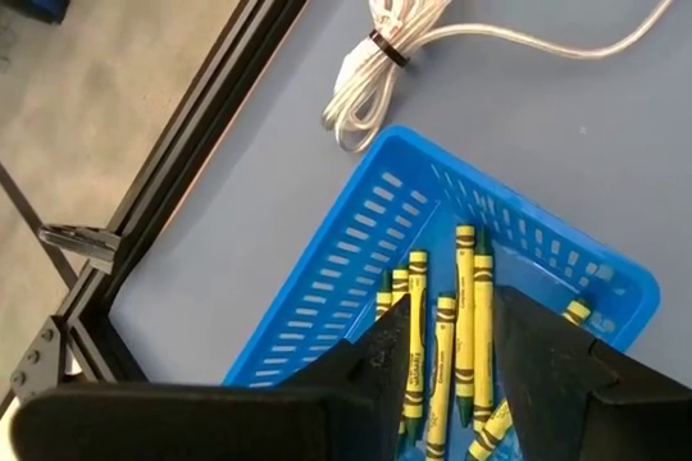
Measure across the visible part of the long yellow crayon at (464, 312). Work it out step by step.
Real span ~ 9.1 cm
Endpoints: (464, 427), (465, 224)
Span in the image = sqrt((465 - 464)**2 + (427 - 224)**2) = 203 px
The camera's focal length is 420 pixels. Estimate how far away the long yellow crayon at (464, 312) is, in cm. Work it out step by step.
Depth = focal length * real span / span in the image = 420 * 9.1 / 203 = 18.8 cm
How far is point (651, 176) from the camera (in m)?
0.175
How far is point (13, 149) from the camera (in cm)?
186.6
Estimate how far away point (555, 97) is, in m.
0.195
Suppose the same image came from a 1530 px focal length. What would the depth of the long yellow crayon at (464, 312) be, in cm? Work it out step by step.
Depth = focal length * real span / span in the image = 1530 * 9.1 / 203 = 68.6 cm
